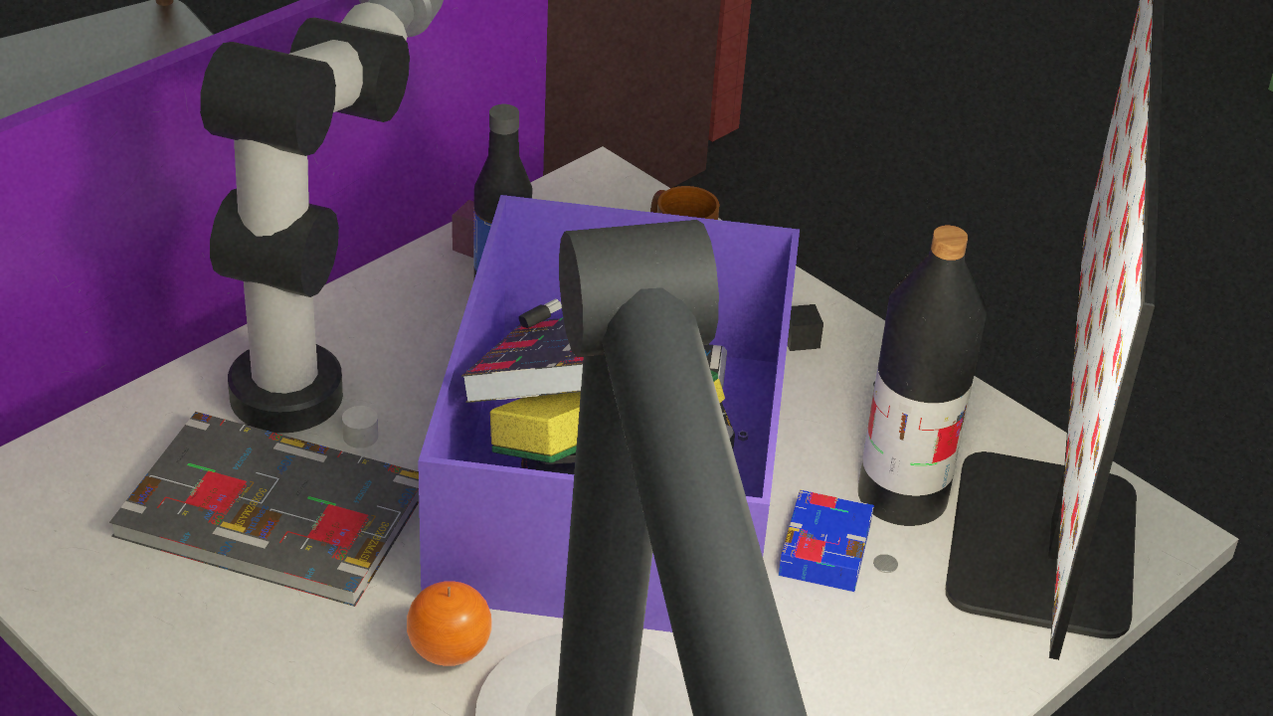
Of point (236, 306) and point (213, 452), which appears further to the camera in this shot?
point (236, 306)

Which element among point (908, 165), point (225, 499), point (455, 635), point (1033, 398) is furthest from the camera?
point (908, 165)

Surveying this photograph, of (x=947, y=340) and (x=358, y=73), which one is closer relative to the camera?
(x=947, y=340)

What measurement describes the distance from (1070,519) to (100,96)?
3.333 feet

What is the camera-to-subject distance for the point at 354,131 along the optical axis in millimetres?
2280

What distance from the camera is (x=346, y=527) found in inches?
74.30

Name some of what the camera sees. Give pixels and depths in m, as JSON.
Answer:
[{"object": "sponge", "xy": [536, 427], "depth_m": 1.776}, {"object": "cube", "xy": [805, 328], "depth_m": 2.134}]

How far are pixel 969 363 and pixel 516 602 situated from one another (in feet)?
1.507

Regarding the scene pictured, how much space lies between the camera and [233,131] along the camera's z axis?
1.820 m

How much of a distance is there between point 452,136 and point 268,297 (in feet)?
1.745

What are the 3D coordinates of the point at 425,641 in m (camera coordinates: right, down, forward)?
(-0.181, 0.243, 1.751)

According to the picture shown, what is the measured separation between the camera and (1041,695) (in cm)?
179.8

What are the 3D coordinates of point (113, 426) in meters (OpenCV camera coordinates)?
(-0.512, 0.067, 2.005)

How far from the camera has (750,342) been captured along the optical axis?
83.35 inches

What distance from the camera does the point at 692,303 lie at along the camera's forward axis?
1126 millimetres

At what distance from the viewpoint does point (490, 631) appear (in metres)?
1.781

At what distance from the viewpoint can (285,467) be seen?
1945mm

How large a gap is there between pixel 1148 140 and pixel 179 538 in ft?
3.025
